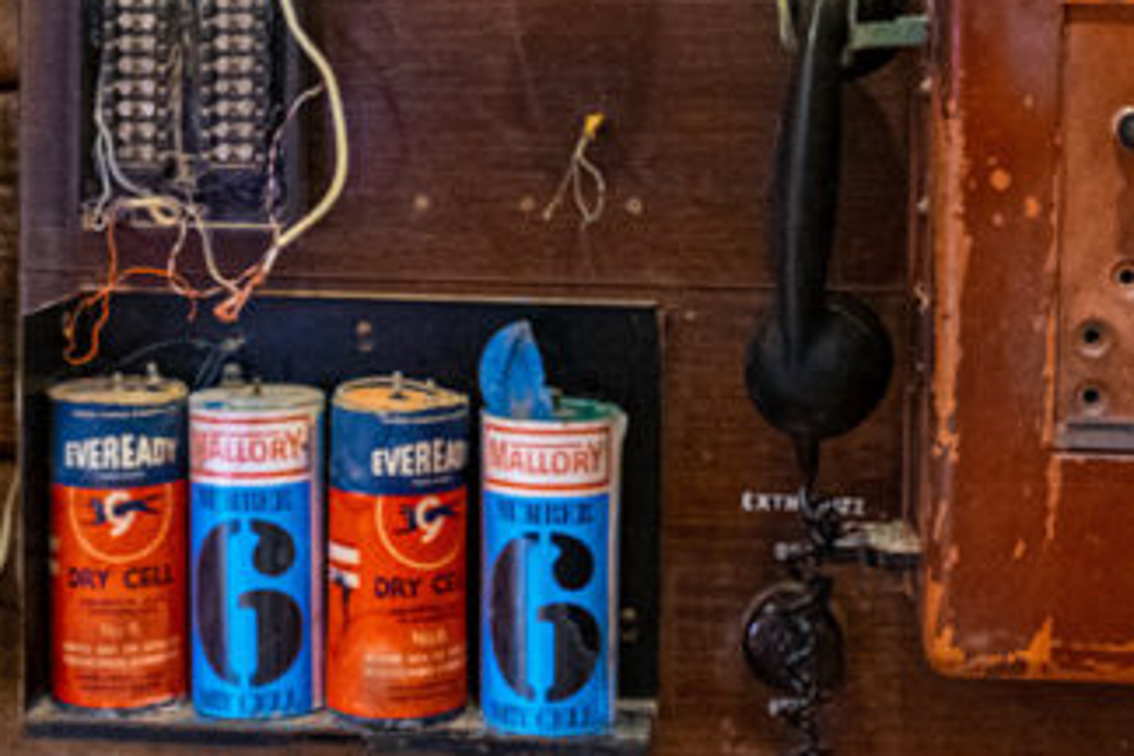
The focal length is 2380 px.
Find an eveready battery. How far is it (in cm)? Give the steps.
Pixel: (397, 551)
Edge pixels: (397, 722), (400, 379)
Span in the image = sqrt((400 - 397)**2 + (722 - 379)**2) = 343 px
True span ~ 15.9 cm
Distance from the camera = focal length * true span / span in the image = 2380 * 15.9 / 343 = 110.3 cm
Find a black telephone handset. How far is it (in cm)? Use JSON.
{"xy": [806, 316], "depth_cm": 107.6}
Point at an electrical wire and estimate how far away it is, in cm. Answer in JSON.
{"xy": [341, 159], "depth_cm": 114.0}
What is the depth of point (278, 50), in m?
1.156
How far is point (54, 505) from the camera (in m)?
1.132
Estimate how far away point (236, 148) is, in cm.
114.2
